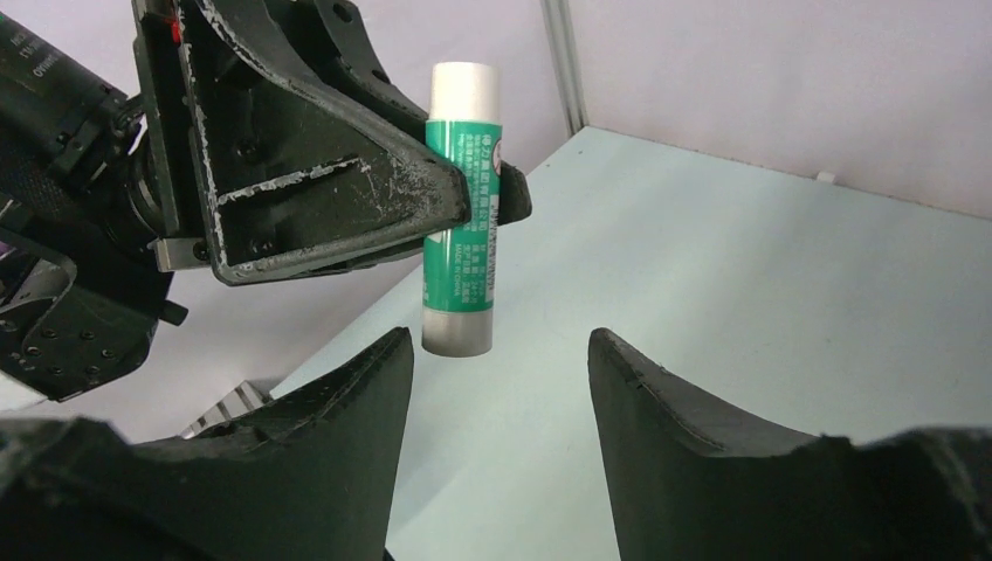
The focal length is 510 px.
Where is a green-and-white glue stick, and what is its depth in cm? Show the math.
Location: (463, 123)
Opposite edges: (459, 357), (465, 63)
Apparent size = sqrt((465 - 459)^2 + (357 - 63)^2) = 294 px
Real size: about 7.1 cm
Depth = focal length * real size / apparent size = 510 * 7.1 / 294 = 12.3 cm
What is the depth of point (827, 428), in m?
0.461
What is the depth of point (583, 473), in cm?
49.3
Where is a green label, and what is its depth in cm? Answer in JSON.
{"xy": [460, 250], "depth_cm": 12.3}
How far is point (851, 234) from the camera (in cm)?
61.4
